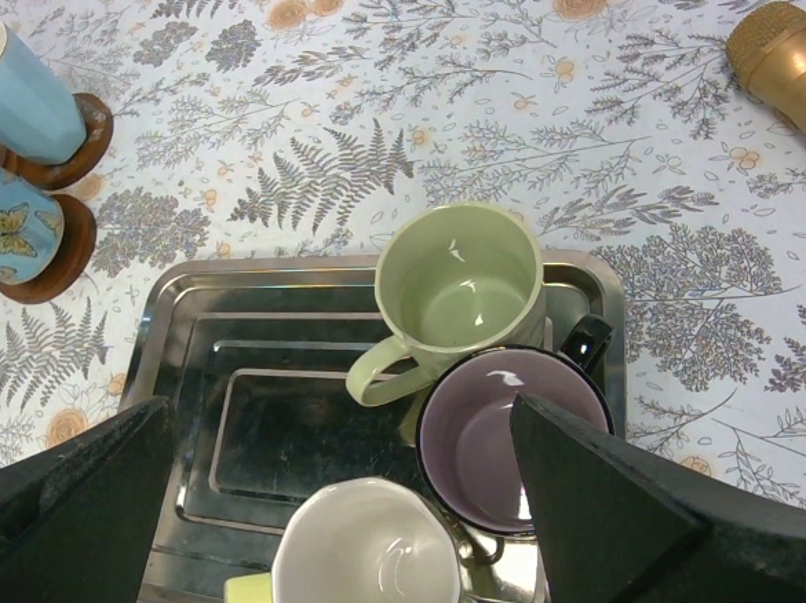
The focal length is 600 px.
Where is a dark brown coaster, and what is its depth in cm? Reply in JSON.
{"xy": [50, 282], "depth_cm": 52.3}
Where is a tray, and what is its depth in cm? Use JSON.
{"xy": [256, 331], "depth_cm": 44.5}
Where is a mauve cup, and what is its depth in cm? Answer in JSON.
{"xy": [463, 430], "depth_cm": 30.8}
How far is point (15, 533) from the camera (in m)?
0.079
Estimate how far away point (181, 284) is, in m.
0.479
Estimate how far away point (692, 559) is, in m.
0.072
